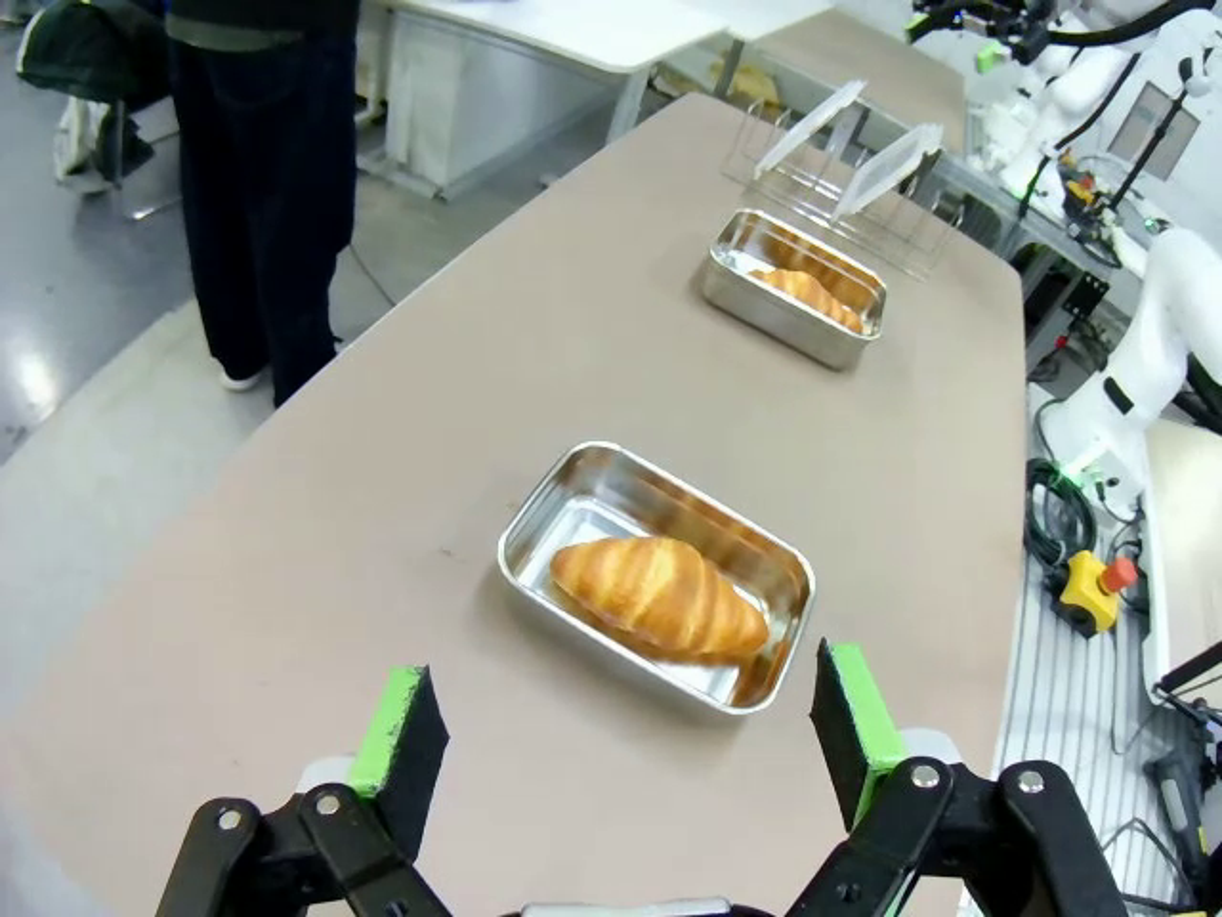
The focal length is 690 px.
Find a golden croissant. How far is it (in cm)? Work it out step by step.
Location: (652, 587)
Endpoints: (577, 545), (761, 647)
Size in pixels = √((761 - 577)² + (647 - 545)²) = 210 px
Physical size ≈ 13.8 cm
Depth = focal length · physical size / size in pixels = 690 · 13.8 / 210 = 45.3 cm
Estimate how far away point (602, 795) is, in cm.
37.7
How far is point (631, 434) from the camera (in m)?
0.55
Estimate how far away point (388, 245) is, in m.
1.99
